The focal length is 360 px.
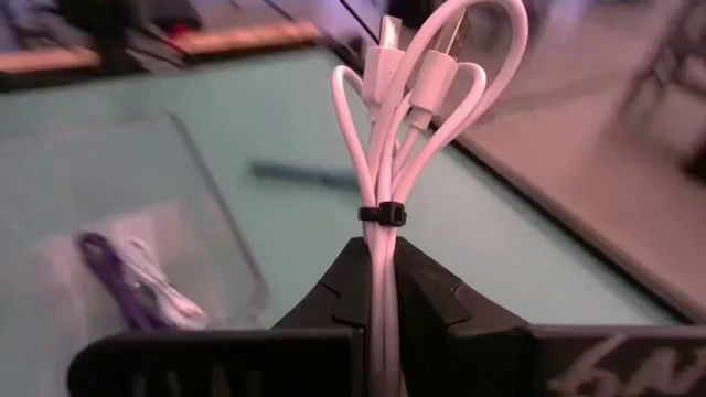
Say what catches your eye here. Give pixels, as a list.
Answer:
- white cable (414, 89)

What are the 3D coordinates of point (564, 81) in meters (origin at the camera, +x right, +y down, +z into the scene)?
(1.669, -0.897, 2.790)

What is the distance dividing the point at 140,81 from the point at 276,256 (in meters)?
0.40

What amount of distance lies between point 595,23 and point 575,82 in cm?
145.1

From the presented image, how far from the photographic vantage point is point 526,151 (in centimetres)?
207.9

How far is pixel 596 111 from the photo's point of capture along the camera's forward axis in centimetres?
249.2

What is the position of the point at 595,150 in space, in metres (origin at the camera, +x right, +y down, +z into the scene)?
(1.475, -0.271, 2.152)

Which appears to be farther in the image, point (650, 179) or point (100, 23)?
point (650, 179)

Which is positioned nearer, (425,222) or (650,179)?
(425,222)

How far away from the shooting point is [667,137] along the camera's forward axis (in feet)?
7.66

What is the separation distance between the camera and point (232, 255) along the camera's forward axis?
0.33 metres

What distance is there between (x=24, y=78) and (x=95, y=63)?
0.09 metres

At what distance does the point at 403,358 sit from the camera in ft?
0.28

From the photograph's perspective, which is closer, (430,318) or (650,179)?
(430,318)

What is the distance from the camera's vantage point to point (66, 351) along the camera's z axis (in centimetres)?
25.6

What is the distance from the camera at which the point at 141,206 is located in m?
0.36

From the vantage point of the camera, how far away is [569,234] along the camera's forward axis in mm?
382

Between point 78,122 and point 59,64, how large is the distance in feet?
0.55
